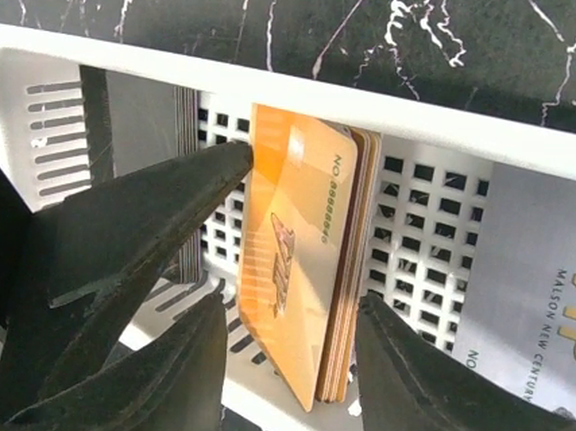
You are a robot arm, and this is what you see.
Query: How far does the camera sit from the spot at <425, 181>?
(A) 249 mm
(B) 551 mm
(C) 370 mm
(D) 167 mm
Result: (D)
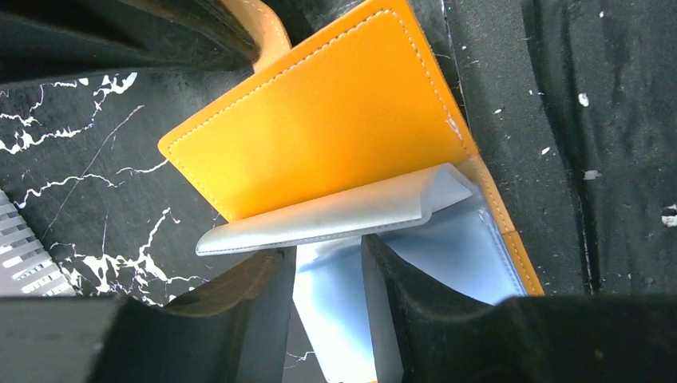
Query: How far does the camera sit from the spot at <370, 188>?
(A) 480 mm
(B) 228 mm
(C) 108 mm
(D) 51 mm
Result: (C)
